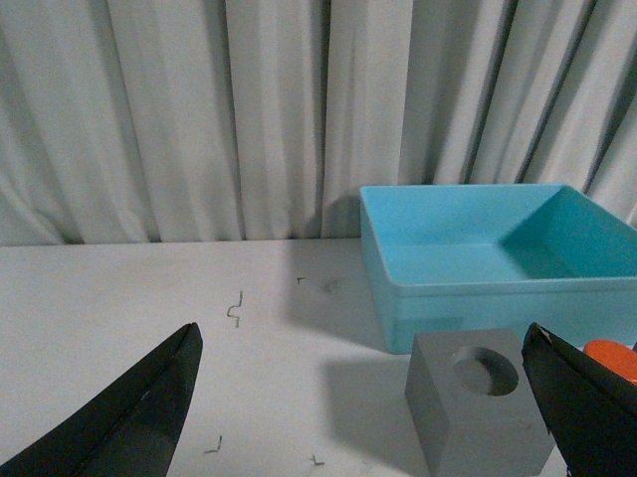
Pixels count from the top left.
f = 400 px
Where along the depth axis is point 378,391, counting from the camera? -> 15.4 inches.
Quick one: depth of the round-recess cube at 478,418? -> 10.7 inches.
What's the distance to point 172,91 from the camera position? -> 19.0 inches.
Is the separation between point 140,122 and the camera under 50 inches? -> Yes.
